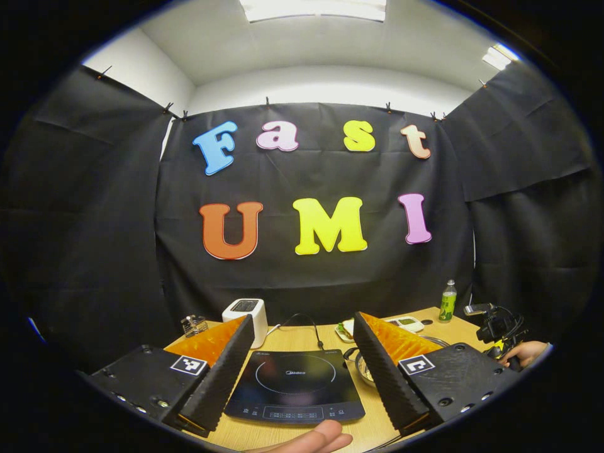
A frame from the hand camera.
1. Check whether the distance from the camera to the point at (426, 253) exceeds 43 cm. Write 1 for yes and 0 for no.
1
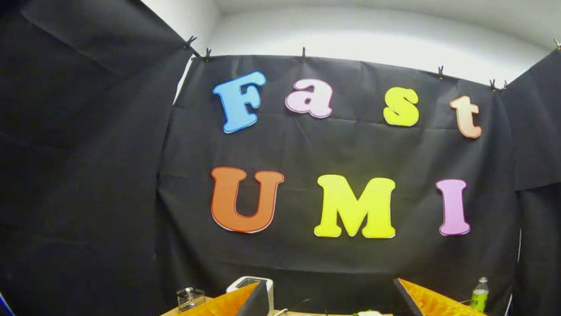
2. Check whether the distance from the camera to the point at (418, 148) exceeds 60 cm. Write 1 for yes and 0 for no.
1
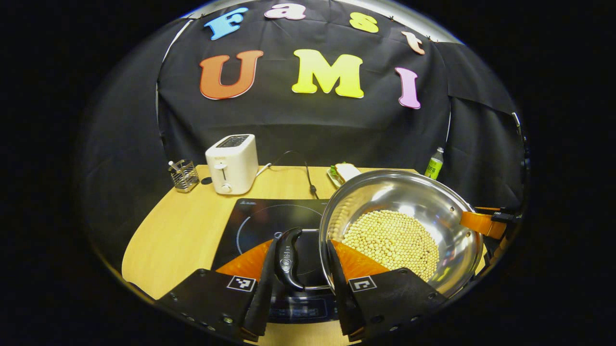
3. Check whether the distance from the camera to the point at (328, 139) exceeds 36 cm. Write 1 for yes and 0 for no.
1
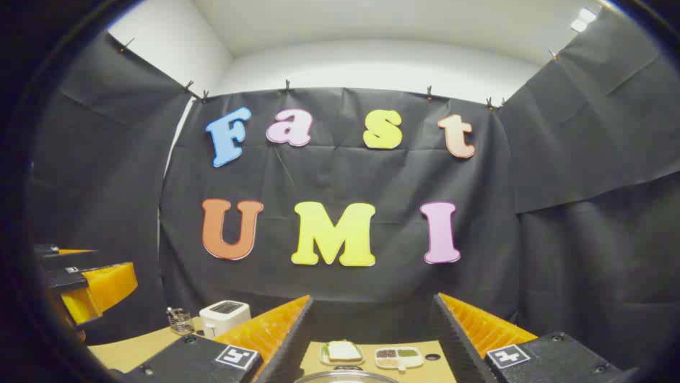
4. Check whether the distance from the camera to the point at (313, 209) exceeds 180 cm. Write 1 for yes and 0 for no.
0
